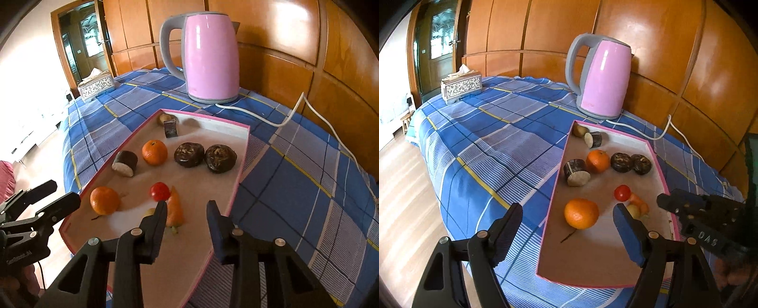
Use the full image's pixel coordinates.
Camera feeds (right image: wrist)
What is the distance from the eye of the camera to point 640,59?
37.2cm

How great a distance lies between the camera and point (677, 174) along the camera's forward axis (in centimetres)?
30.0

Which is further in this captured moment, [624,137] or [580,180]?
[624,137]

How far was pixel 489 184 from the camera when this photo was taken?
0.636ft

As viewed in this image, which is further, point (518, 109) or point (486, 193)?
point (518, 109)

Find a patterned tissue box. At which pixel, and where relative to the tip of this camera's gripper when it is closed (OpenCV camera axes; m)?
(461,86), offset (-0.393, -0.327, 0.245)

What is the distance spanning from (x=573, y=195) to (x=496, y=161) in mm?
140

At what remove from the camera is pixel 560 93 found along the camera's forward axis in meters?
0.51

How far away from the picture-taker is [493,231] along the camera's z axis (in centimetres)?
7.2

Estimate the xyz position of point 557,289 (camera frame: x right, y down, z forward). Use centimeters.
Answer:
(-1.2, 15.0, 12.7)

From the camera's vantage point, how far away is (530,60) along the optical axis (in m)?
0.59

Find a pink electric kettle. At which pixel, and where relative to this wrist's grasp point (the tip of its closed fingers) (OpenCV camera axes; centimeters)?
(601, 78), offset (8.9, -26.0, 19.1)

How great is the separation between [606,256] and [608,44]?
430 millimetres

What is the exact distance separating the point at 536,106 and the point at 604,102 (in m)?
0.20

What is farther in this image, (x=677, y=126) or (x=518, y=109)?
(x=677, y=126)

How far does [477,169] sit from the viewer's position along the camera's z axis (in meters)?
0.21

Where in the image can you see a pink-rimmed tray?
(555,180)

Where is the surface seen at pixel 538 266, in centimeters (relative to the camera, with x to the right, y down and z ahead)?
(-2.6, 9.4, 11.0)

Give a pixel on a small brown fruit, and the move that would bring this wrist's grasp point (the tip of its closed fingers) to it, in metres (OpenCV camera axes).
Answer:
(580, 130), offset (0.028, -0.107, 0.168)

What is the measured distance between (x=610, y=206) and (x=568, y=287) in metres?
0.13

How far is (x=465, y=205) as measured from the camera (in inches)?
7.02
